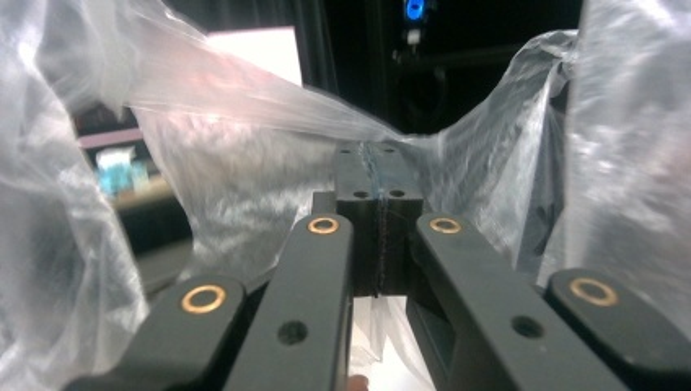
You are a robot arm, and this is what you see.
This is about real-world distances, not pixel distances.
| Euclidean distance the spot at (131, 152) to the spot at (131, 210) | 36 cm |
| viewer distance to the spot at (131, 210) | 90 cm |
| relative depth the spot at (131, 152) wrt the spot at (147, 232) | -28 cm |
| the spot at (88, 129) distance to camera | 122 cm |
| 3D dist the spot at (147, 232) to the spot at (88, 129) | 45 cm |
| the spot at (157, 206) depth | 94 cm |
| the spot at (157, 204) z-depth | 94 cm |
